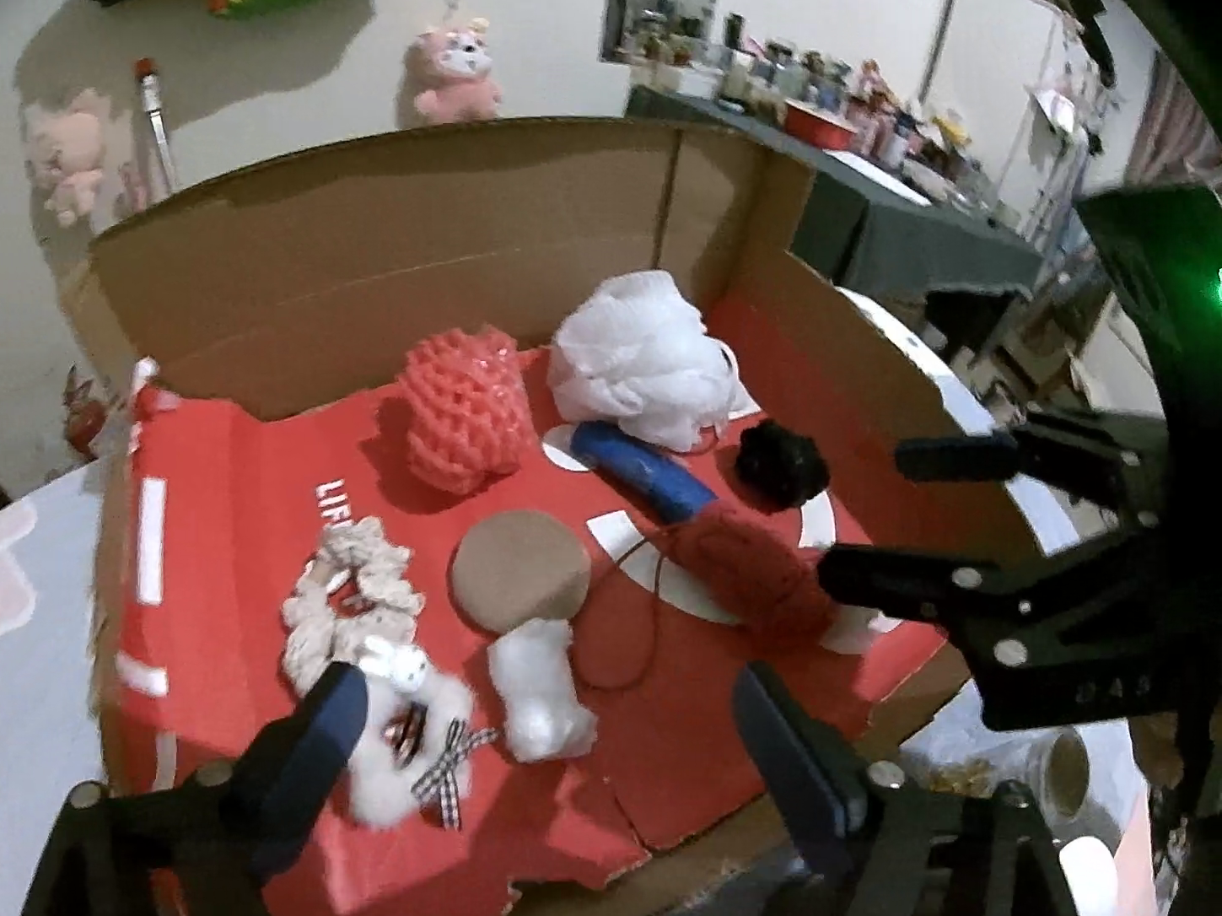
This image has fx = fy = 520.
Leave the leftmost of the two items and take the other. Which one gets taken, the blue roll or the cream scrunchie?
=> the blue roll
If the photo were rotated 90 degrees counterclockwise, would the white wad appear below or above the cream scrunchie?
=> above
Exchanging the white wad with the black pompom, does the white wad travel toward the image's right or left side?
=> right
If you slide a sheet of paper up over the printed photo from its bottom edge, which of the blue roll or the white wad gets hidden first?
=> the white wad
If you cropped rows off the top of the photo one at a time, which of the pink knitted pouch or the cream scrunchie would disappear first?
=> the pink knitted pouch
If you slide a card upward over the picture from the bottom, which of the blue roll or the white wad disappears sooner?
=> the white wad
